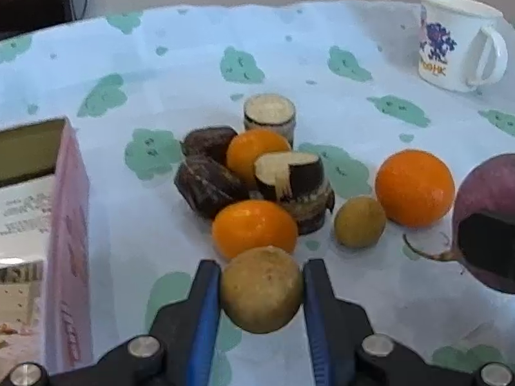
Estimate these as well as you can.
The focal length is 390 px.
Since the small yellow fruit at (360, 221) won't move, the small tan fruit at (260, 290) must go to the right in the image to meet it.
the depth move for the small tan fruit at (260, 290) to reach the small yellow fruit at (360, 221), relative to the camera, is farther
